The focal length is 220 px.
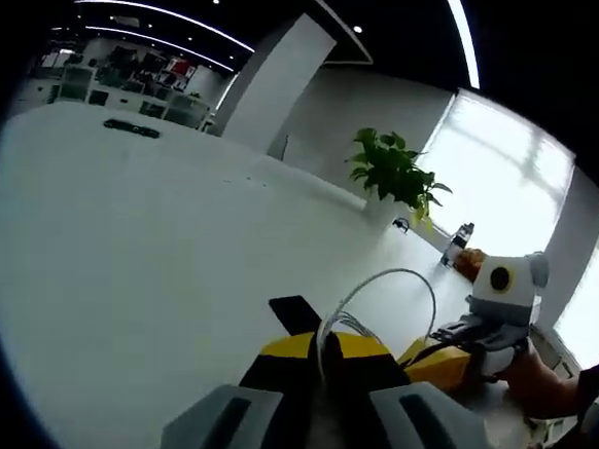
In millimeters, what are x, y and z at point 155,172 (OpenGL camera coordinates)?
(-196, 73, -242)

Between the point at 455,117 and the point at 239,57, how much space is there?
206.34 inches

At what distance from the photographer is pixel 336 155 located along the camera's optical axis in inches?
114.22

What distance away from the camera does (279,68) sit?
7.086ft

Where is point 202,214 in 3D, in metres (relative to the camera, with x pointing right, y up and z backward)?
(-0.104, 0.012, -0.215)

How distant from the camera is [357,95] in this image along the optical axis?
2.766 metres

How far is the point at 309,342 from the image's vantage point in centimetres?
9.4

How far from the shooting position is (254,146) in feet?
8.773

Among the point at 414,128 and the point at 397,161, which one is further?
the point at 414,128

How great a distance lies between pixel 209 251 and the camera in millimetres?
168

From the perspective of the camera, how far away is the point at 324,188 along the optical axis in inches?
37.71

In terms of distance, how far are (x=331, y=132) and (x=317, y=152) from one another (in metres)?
1.765

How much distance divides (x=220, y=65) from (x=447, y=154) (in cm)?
592.5

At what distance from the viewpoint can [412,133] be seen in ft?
7.115

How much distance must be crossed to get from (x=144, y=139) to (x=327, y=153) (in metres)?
2.885

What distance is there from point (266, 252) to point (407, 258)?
46.6 cm

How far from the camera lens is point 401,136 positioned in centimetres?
225.7

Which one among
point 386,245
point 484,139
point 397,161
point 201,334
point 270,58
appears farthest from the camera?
point 270,58

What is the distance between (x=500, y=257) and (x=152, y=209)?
0.337 metres

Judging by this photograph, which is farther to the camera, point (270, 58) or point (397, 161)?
point (270, 58)

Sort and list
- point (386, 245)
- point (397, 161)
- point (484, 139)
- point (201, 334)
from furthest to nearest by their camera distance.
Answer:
point (484, 139) → point (397, 161) → point (386, 245) → point (201, 334)

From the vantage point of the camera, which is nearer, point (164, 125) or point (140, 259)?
point (140, 259)

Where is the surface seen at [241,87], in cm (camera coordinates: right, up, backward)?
(-75.5, 169.2, -224.0)
